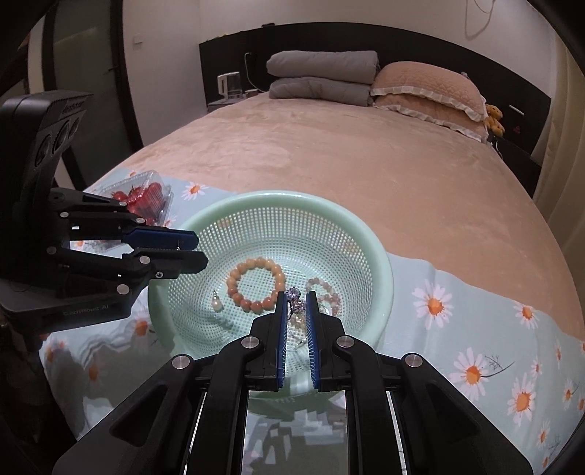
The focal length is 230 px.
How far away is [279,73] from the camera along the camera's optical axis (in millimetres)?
1075

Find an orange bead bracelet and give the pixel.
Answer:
(252, 263)

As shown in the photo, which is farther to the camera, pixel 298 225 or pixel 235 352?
pixel 298 225

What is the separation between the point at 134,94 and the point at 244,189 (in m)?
1.796

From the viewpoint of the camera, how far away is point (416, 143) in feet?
1.941

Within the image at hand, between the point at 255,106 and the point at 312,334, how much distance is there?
115.6 cm

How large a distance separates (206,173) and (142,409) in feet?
1.556

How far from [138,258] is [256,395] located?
10.8 cm

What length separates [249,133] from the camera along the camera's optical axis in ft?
2.082

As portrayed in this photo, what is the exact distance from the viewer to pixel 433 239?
0.292m

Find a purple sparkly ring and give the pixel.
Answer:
(294, 293)

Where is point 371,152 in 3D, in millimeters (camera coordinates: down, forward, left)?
(-228, 511, -200)

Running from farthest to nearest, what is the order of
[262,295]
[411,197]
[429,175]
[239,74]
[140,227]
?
[239,74] > [429,175] > [411,197] > [262,295] > [140,227]

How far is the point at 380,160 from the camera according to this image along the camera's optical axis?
47.5 cm

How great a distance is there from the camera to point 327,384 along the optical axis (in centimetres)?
6.2

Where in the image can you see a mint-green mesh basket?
(380,255)

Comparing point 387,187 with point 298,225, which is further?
point 387,187

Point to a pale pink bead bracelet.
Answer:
[329, 289]

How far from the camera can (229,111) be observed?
93.7cm

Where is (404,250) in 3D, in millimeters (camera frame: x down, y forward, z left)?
(10, 280, -153)

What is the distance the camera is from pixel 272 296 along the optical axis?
23.7 centimetres
